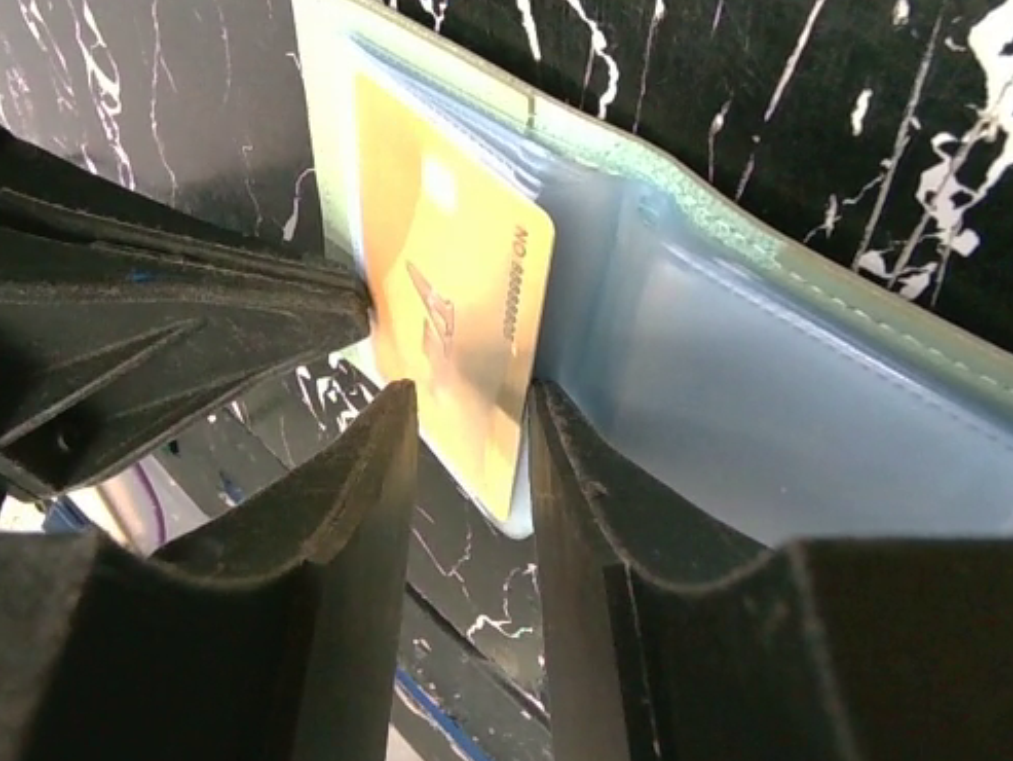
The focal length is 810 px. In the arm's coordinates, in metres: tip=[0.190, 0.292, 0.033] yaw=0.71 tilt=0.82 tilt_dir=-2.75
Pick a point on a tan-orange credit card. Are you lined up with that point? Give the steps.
Tan-orange credit card: pixel (453, 243)
Spot straight below the gripper: (500, 381)
Error right in the image ≈ -0.013 m
Error up in the image ≈ 0.025 m
Image right, in the arm's axes = (cos(yaw), sin(yaw)) = (cos(0.71), sin(0.71)) = (0.758, 0.652)
Image up, in the arm's axes = (-sin(yaw), cos(yaw)) = (-0.652, 0.758)
Move = error right * image right + error up * image up = -0.013 * (0.758, 0.652) + 0.025 * (-0.652, 0.758) = (-0.026, 0.010) m
New position = tip + move = (0.190, 0.292) + (-0.026, 0.010) = (0.164, 0.302) m
Distance to move = sqrt((-0.026)^2 + 0.010^2) = 0.028 m
Lined up (within 0.02 m)? 0.028 >= 0.02, so no
